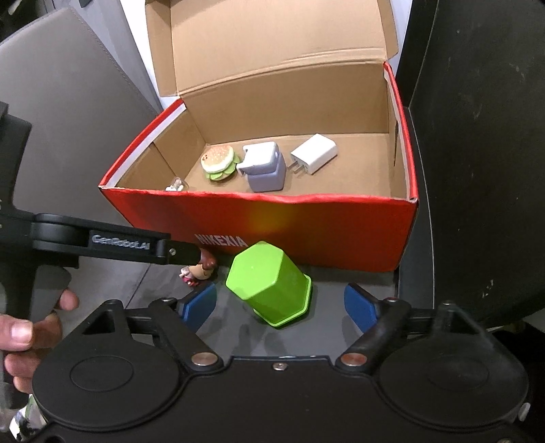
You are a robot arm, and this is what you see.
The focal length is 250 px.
- If the picture were rotated 270 degrees clockwise, would the toy burger appear below or above the white charger?
= below
- If the column index for the toy burger were accidentally copied from the white charger, would it be too small or too large, with columns numbered left to right?
= too large
